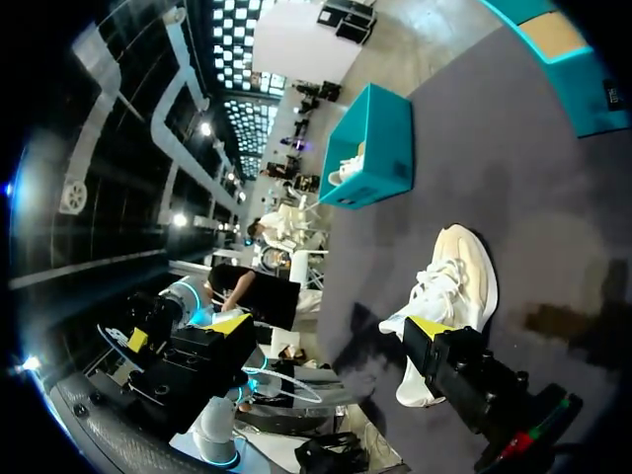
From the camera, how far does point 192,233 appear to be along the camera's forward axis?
602.2 centimetres

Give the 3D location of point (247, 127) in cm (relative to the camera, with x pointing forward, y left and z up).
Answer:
(634.4, 301.3, 421.0)

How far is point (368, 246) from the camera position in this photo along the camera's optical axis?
646mm

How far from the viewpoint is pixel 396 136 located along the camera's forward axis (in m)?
0.457

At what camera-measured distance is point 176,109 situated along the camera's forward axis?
377.2cm

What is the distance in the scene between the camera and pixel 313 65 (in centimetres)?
398.9

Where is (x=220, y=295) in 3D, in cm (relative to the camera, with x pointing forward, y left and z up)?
(128.7, 76.7, -37.2)

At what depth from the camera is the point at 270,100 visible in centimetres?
545.0

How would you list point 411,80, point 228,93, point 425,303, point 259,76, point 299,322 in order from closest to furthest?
point 425,303 → point 299,322 → point 411,80 → point 259,76 → point 228,93

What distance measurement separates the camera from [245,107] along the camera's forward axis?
5596mm

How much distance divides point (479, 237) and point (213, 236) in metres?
7.530

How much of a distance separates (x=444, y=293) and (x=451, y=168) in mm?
264

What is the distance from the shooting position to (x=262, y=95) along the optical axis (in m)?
5.302

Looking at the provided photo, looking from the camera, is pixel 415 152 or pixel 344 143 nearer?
pixel 415 152

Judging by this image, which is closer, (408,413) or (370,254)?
(408,413)

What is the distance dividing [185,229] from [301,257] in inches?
241.20

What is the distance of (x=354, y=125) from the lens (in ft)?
2.230

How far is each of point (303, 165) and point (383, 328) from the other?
6.643 metres

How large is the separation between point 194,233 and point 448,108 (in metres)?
7.543

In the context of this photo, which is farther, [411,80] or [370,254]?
[411,80]

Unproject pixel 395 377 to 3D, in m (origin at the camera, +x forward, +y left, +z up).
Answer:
(0.395, -0.154, -0.315)

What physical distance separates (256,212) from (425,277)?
7063 mm

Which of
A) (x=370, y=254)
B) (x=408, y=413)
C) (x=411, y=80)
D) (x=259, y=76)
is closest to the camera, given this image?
(x=408, y=413)
